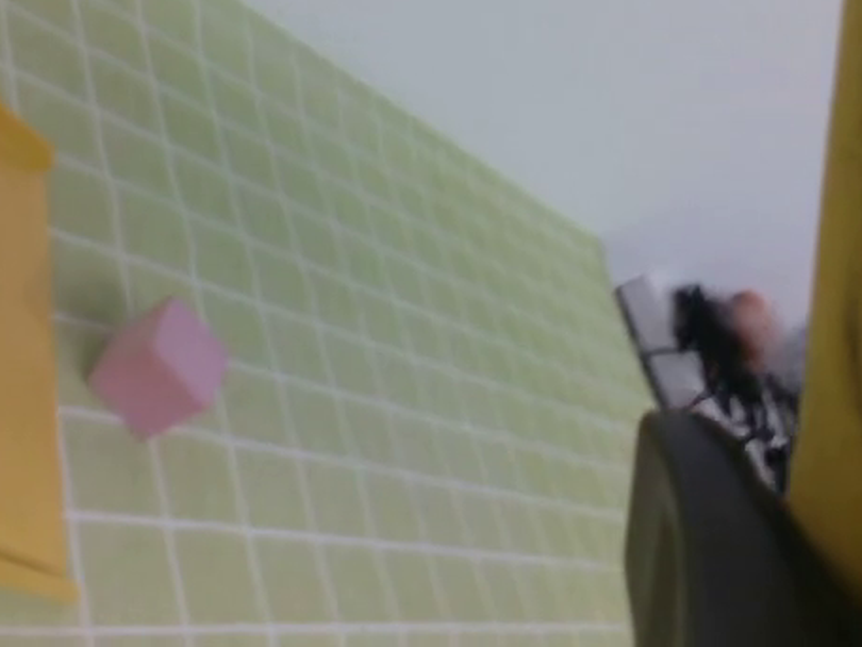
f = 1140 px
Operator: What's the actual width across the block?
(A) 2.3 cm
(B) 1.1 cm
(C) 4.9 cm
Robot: C
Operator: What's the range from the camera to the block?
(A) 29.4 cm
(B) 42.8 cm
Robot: B
